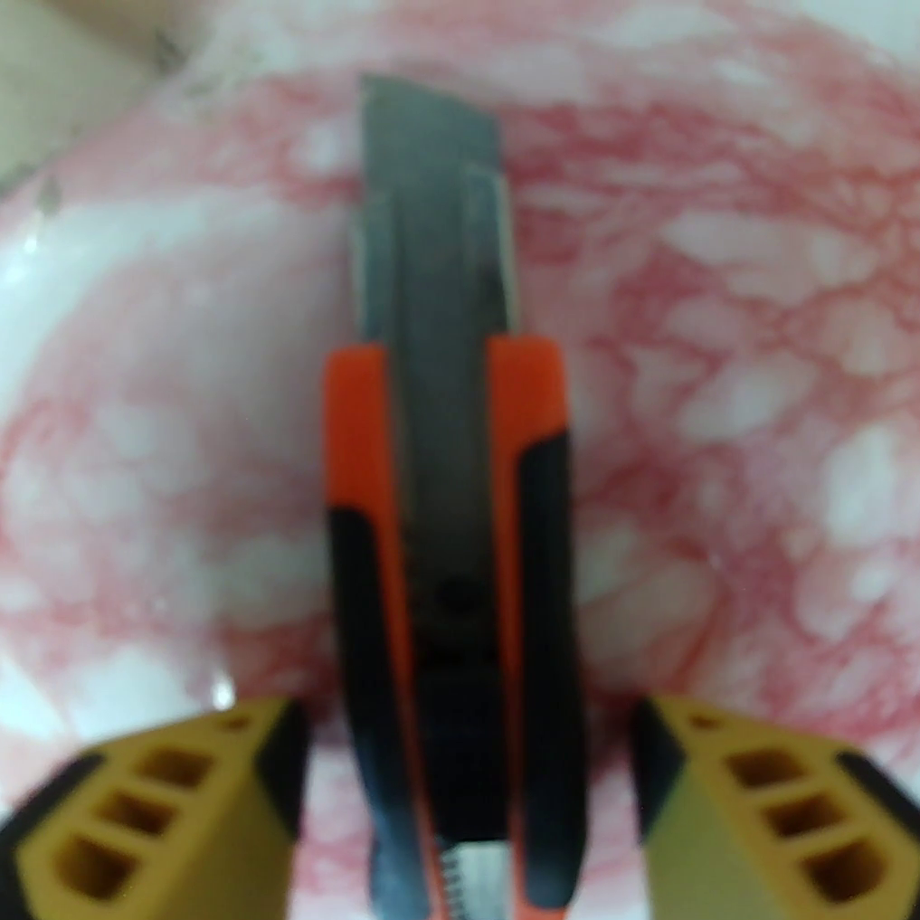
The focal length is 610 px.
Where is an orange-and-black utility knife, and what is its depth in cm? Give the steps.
Location: (448, 484)
Edge pixels: (330, 508), (569, 495)
Apparent size = sqrt((569 - 330)**2 + (508 - 495)**2) = 239 px
Actual size ~ 2.8 cm
Distance from the camera = focal length * actual size / apparent size = 610 * 2.8 / 239 = 7.1 cm
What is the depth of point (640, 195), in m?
0.077
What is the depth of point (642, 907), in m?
0.105
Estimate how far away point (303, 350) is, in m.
0.081
